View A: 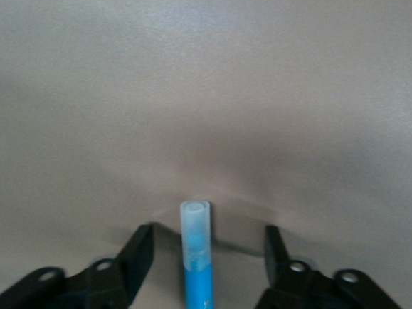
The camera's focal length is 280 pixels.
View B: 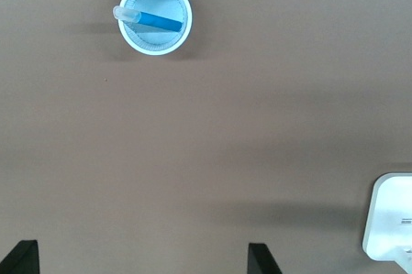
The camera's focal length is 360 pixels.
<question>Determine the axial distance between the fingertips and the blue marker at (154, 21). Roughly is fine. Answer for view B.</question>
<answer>32 centimetres</answer>
